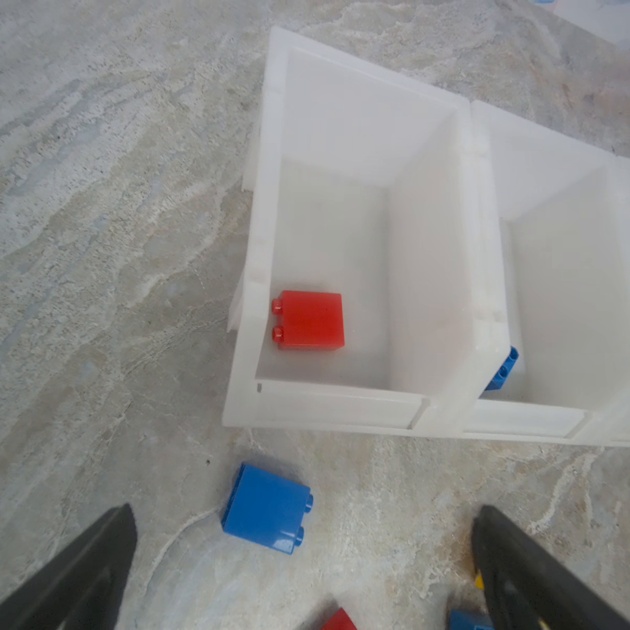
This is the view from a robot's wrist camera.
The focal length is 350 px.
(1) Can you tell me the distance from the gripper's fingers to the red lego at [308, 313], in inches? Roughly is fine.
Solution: The red lego at [308, 313] is 5 inches away.
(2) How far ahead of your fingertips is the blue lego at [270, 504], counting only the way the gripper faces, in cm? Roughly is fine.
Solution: Something like 6 centimeters.
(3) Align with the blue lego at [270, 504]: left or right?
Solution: I'm going with left.
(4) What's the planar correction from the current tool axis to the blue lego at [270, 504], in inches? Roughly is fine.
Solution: The gripper should go 1 inch left and 3 inches down.
